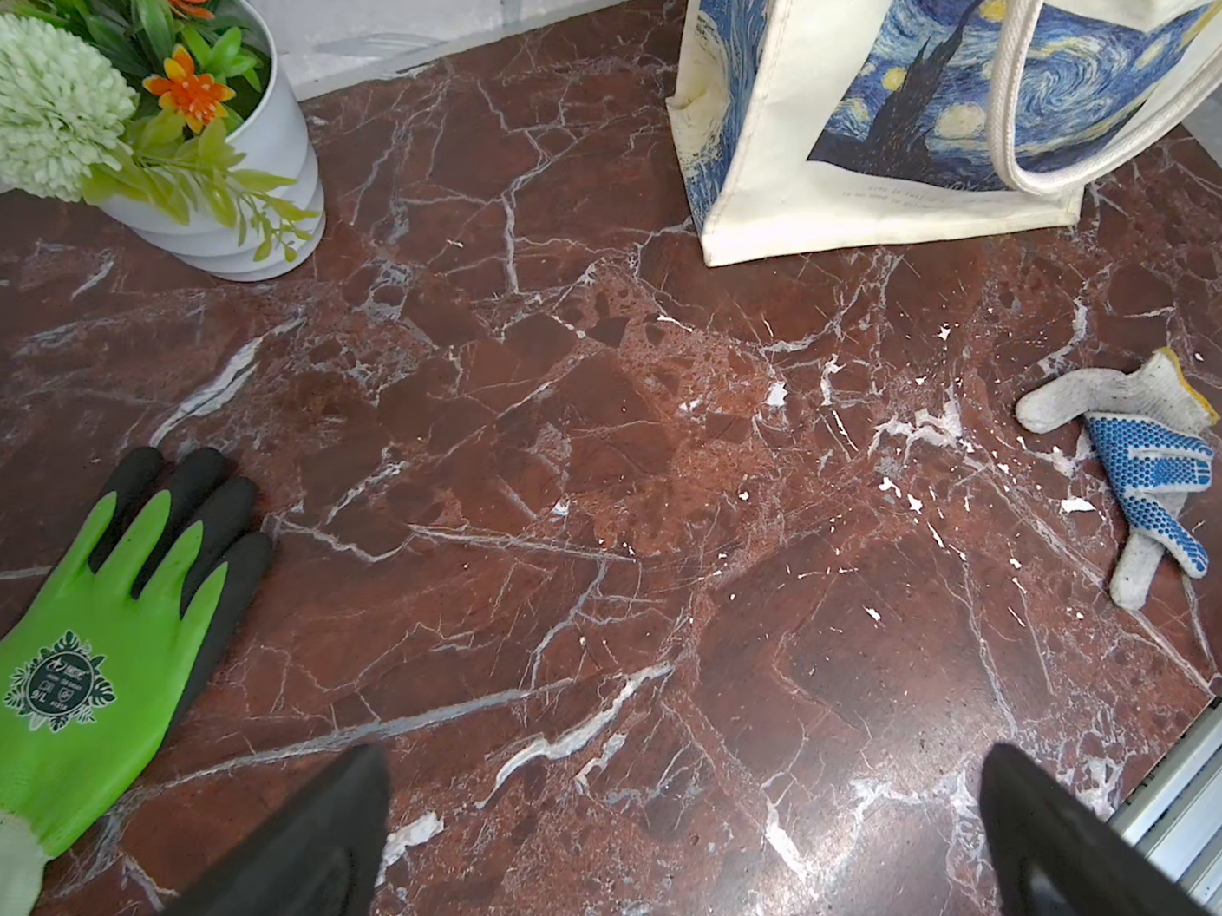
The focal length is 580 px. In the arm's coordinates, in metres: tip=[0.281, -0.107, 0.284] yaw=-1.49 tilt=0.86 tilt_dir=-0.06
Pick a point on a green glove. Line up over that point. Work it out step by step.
Green glove: at (55, 722)
Going straight down, the gripper lands at: (616, 721)
Offset right in the picture ≈ -0.278 m
Offset up in the picture ≈ 0.002 m
Picture right, in the arm's axes = (cos(yaw), sin(yaw)) = (cos(-1.49), sin(-1.49)) = (0.081, -0.997)
Picture up, in the arm's axes = (-sin(yaw), cos(yaw)) = (0.997, 0.081)
Move = offset right · picture right + offset up · picture up = -0.278 · (0.081, -0.997) + 0.002 · (0.997, 0.081) = (-0.021, 0.277) m
Goal = tip + move = (0.281, -0.107) + (-0.021, 0.277) = (0.260, 0.170) m
Length of the move = √((-0.021)² + 0.277²) = 0.278 m
Lined up already (within 0.02 m)? 0.278 ≥ 0.02, so no
